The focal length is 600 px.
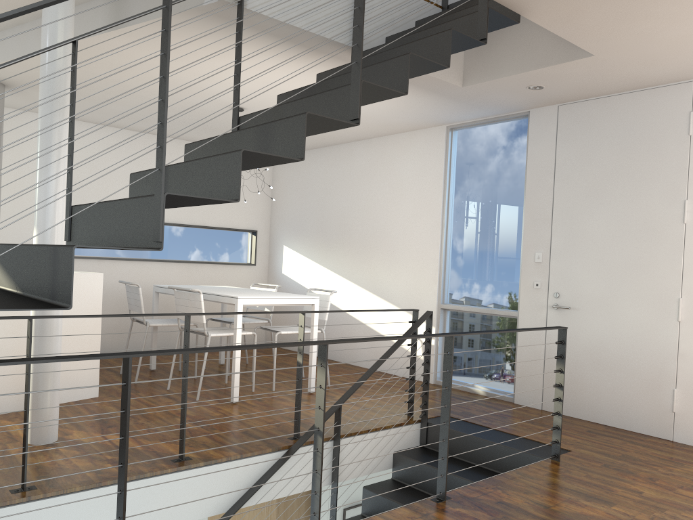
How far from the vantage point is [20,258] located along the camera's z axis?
2.00m

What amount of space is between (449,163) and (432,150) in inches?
8.0

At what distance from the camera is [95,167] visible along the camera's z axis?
571 cm

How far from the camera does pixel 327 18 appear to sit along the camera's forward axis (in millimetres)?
3241

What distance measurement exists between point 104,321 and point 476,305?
355 centimetres

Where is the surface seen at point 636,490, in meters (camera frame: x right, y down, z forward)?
(1.34, 0.99, 2.78)

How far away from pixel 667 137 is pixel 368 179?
2719 millimetres

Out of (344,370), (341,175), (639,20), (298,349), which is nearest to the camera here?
(639,20)

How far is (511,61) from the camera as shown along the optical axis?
3722 mm

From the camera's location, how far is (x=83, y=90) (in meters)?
4.53

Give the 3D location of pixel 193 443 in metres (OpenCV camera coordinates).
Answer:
(-0.81, 0.88, 3.17)

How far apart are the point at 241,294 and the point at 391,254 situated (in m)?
1.69

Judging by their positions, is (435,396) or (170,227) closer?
(435,396)

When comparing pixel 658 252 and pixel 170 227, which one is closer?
pixel 658 252

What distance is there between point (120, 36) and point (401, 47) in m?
1.68

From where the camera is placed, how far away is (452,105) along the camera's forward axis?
14.6 feet

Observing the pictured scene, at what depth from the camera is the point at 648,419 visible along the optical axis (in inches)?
148

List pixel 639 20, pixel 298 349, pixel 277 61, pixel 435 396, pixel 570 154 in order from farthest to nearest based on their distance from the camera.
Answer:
1. pixel 435 396
2. pixel 570 154
3. pixel 277 61
4. pixel 298 349
5. pixel 639 20

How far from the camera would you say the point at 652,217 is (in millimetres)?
3778

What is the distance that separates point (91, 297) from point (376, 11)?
2.57 meters

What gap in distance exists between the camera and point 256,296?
4146 mm

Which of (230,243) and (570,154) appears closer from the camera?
(570,154)

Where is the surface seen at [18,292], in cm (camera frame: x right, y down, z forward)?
(-109, 5, 200)
